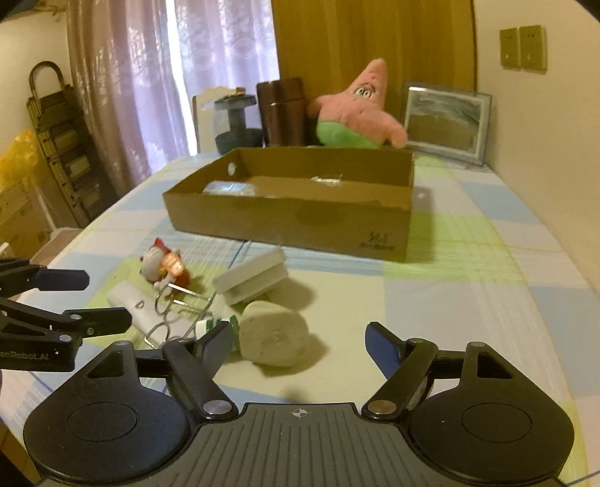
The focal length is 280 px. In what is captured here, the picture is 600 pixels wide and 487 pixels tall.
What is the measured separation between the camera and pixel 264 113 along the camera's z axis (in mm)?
572

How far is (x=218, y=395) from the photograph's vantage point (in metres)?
0.061

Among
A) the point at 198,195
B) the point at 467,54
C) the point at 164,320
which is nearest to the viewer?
the point at 164,320

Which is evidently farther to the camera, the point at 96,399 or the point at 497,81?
the point at 497,81

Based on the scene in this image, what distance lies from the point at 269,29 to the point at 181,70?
0.568 m

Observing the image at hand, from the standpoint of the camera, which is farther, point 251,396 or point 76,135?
point 76,135

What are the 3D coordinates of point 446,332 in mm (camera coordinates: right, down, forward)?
(126, 63, 210)

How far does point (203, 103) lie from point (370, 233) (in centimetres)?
137.7

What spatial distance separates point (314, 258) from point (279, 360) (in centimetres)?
14.3

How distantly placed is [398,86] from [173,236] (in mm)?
595

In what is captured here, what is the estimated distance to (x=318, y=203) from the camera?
0.930ft

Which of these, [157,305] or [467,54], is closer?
[157,305]

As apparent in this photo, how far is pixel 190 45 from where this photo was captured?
1177mm

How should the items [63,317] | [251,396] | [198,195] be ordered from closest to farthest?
[63,317]
[251,396]
[198,195]

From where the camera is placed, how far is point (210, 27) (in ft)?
3.656

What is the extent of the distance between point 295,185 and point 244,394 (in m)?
0.375

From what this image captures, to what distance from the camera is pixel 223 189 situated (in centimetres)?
36.1

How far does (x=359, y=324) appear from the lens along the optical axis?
0.760ft

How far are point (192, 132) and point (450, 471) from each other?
182.1cm

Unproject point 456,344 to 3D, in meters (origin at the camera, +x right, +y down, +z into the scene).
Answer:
(0.131, 0.071, 0.199)

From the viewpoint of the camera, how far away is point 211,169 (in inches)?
17.90

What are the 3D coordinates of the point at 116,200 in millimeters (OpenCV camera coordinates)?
(-1534, -493, 1952)

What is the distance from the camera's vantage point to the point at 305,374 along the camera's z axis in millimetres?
198
